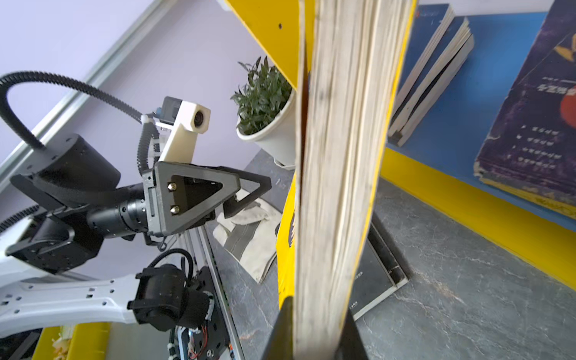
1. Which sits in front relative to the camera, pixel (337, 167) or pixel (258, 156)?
pixel (337, 167)
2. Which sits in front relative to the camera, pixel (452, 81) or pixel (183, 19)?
pixel (452, 81)
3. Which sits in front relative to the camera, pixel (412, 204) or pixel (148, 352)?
pixel (412, 204)
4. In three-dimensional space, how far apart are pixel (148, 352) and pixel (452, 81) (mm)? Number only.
766
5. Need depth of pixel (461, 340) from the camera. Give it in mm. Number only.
284
